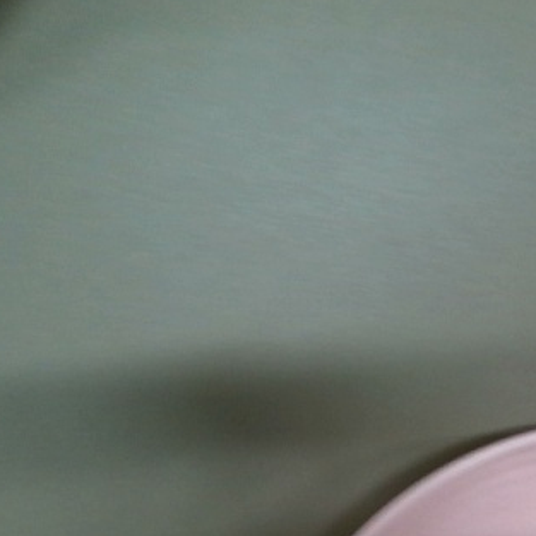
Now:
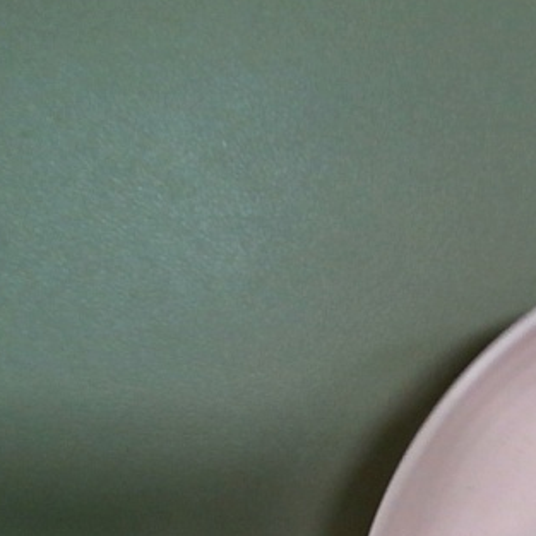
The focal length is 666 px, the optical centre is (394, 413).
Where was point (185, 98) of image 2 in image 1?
[309, 305]
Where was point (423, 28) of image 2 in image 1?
[518, 243]
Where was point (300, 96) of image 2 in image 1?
[402, 303]
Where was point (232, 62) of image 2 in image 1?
[349, 276]
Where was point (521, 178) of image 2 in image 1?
out of view
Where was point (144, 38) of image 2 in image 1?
[283, 259]
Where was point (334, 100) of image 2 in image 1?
[430, 305]
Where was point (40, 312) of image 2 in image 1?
[185, 460]
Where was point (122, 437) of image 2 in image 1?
out of view
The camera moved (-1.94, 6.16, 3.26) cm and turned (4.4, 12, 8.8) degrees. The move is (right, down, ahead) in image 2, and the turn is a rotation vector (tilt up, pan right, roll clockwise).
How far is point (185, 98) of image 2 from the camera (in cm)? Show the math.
In image 1: (309, 305)
Lens distortion: small
Without the rotation = (309, 305) rotated by (-4.4, -12, -8.8) degrees = (150, 379)
Parallax in y = 379 - 98 = 281 px
Pixels from centre = 379 - 413 = -34 px
Depth = (focal length * move down - pixels from centre * move ahead) / parallax = (666 * 6.16 - (-34) * 3.26) / 281 = (4102.56 - (-110.84)) / 281 = 4213.4 / 281 = 15.0 cm
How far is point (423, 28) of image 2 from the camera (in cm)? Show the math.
In image 1: (518, 243)
Lens distortion: small
Without the rotation = (518, 243) rotated by (-4.4, -12, -8.8) degrees = (354, 292)
Parallax in y = 292 - 28 = 264 px
Pixels from centre = 292 - 413 = -121 px
Depth = (focal length * move down - pixels from centre * move ahead) / parallax = (666 * 6.16 - (-121) * 3.26) / 264 = (4102.56 - (-394.46)) / 264 = 4497.02 / 264 = 17.0 cm
